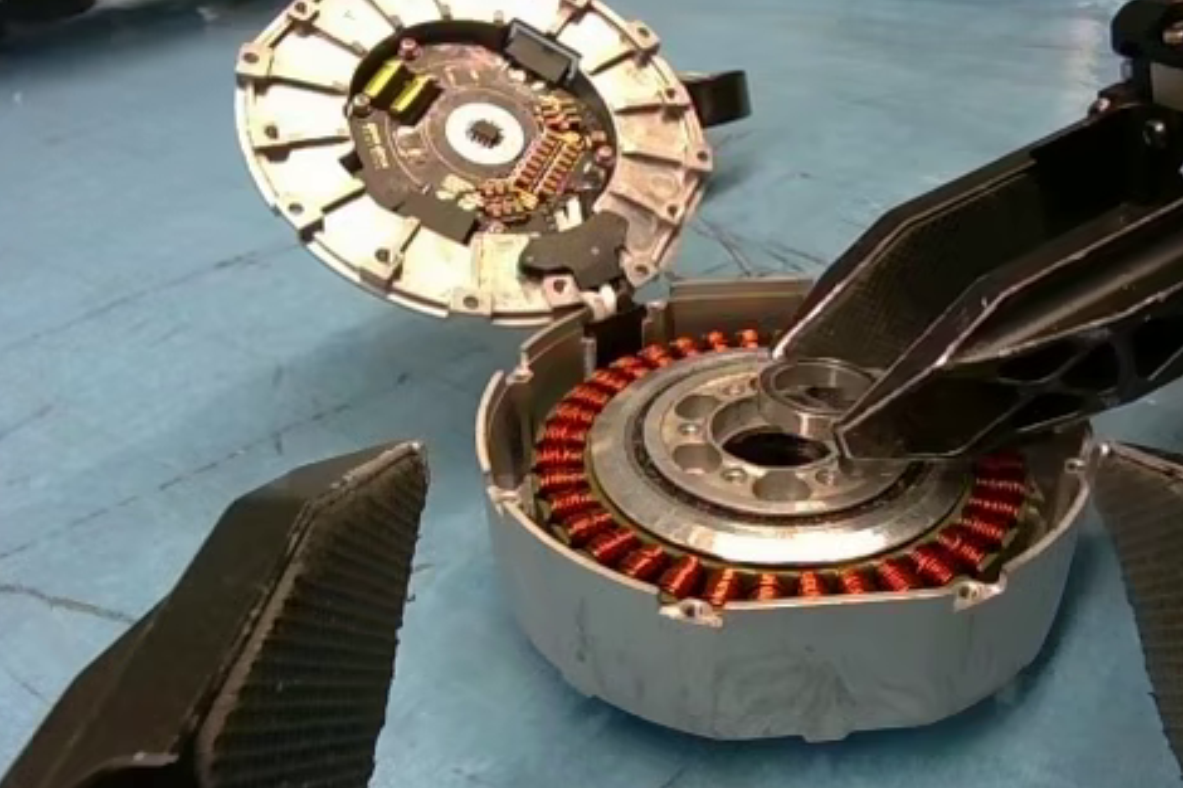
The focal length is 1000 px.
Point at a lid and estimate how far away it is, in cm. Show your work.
Position in the image: (479, 142)
Endpoints: (276, 21), (667, 249)
Size in the image = sqrt((667 - 276)^2 + (249 - 21)^2) = 453 px
True size ≈ 8.4 cm
Distance = focal length * true size / size in the image = 1000 * 8.4 / 453 = 18.5 cm
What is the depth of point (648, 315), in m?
0.187
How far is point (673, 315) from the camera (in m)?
0.191
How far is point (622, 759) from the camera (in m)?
0.139
